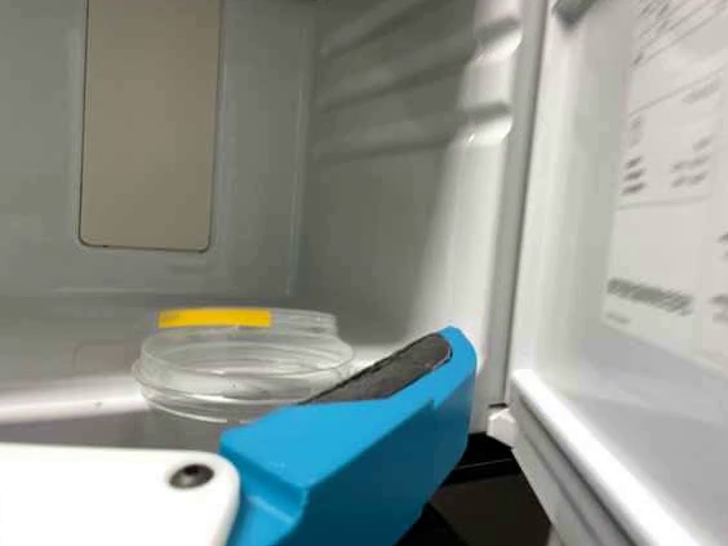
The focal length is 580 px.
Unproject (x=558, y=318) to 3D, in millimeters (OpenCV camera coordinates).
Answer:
(81, 19, 241)

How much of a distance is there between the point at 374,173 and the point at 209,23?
0.625 feet

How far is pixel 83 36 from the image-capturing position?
1.433ft

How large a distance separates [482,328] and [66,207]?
0.329m

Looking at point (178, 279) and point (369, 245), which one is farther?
point (178, 279)

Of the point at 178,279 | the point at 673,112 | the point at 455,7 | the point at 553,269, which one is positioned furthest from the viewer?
the point at 178,279

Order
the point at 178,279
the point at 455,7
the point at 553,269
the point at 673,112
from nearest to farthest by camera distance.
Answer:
the point at 673,112 < the point at 553,269 < the point at 455,7 < the point at 178,279

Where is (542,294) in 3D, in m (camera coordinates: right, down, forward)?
(0.080, 0.010, 0.260)

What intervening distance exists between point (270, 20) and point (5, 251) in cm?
27.5

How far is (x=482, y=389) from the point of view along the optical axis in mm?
307

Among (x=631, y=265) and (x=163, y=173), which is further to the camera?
(x=163, y=173)

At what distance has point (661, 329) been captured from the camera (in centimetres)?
15.0

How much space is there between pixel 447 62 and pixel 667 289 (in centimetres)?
23.6

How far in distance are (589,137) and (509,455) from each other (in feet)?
0.553

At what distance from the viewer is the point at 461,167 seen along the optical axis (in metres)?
0.328

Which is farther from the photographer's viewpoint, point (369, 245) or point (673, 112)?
point (369, 245)

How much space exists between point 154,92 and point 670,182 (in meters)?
0.413

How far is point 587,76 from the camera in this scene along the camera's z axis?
226mm

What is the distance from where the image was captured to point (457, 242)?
327 mm

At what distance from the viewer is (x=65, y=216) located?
0.446m

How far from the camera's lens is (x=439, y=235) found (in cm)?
34.4

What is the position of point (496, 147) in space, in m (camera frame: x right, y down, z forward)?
(0.069, -0.065, 0.303)

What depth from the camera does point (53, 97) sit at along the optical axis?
1.425ft
